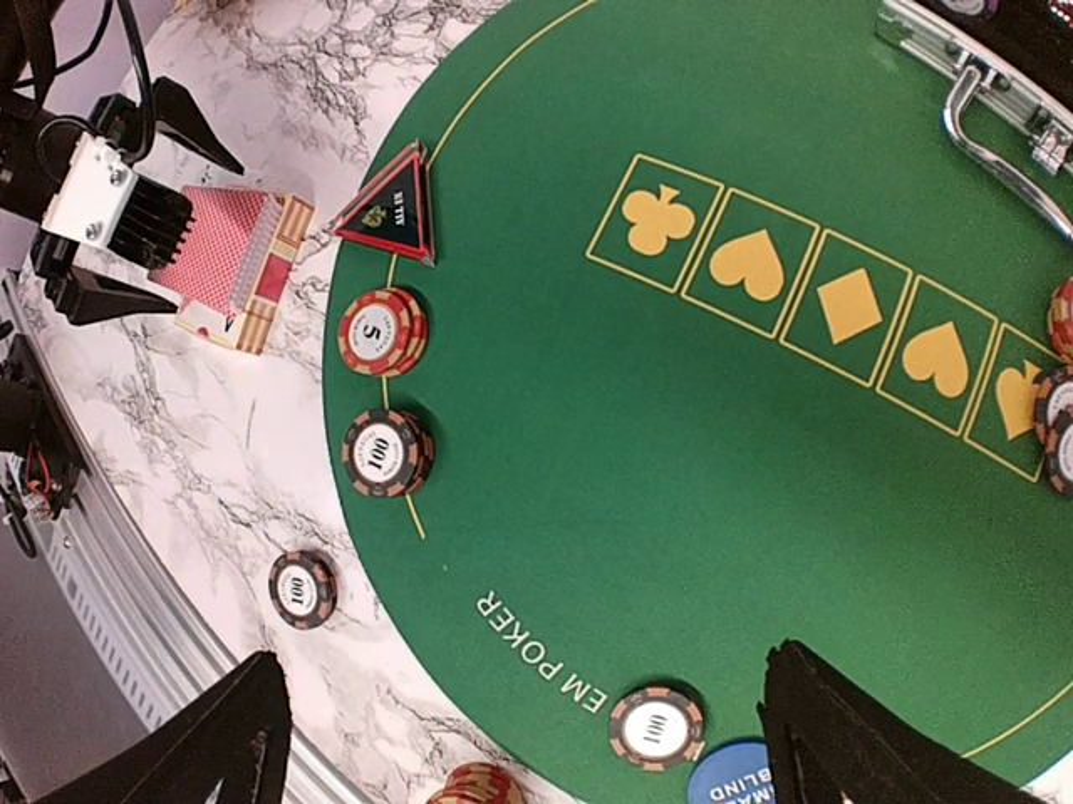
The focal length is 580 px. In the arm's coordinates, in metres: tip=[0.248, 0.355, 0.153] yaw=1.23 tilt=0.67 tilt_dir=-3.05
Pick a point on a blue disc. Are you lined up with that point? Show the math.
Blue disc: pixel (733, 773)
Going straight down, the gripper lands at: (634, 571)
Offset right in the image ≈ 0.045 m
Offset up in the image ≈ -0.090 m
Image right, in the arm's axes = (cos(yaw), sin(yaw)) = (cos(1.23), sin(1.23)) = (0.334, 0.942)
Image up, in the arm's axes = (-sin(yaw), cos(yaw)) = (-0.942, 0.334)
Move = offset right · image right + offset up · image up = 0.045 · (0.334, 0.942) + (-0.090) · (-0.942, 0.334) = (0.100, 0.012) m
Goal = tip + move = (0.248, 0.355) + (0.100, 0.012) = (0.348, 0.367) m
Distance to move = √(0.100² + 0.012²) = 0.101 m
Lined up (within 0.02 m)? 0.101 ≥ 0.02, so no
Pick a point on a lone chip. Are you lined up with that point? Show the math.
Lone chip: pixel (302, 590)
Going straight down, the gripper lands at: (634, 571)
Offset right in the image ≈ -0.160 m
Offset up in the image ≈ -0.019 m
Image right, in the arm's axes = (cos(yaw), sin(yaw)) = (cos(1.23), sin(1.23)) = (0.334, 0.942)
Image up, in the arm's axes = (-sin(yaw), cos(yaw)) = (-0.942, 0.334)
Move = offset right · image right + offset up · image up = -0.160 · (0.334, 0.942) + (-0.019) · (-0.942, 0.334) = (-0.036, -0.157) m
Goal = tip + move = (0.248, 0.355) + (-0.036, -0.157) = (0.212, 0.198) m
Distance to move = √((-0.036)² + (-0.157)²) = 0.161 m
Lined up (within 0.02 m)? 0.161 ≥ 0.02, so no
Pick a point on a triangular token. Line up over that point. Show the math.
Triangular token: pixel (389, 208)
Going straight down, the gripper lands at: (634, 571)
Offset right in the image ≈ -0.113 m
Offset up in the image ≈ 0.172 m
Image right, in the arm's axes = (cos(yaw), sin(yaw)) = (cos(1.23), sin(1.23)) = (0.334, 0.942)
Image up, in the arm's axes = (-sin(yaw), cos(yaw)) = (-0.942, 0.334)
Move = offset right · image right + offset up · image up = -0.113 · (0.334, 0.942) + 0.172 · (-0.942, 0.334) = (-0.200, -0.049) m
Goal = tip + move = (0.248, 0.355) + (-0.200, -0.049) = (0.048, 0.306) m
Distance to move = √((-0.200)² + (-0.049)²) = 0.206 m
Lined up before moving (within 0.02 m)? 0.206 ≥ 0.02, so no
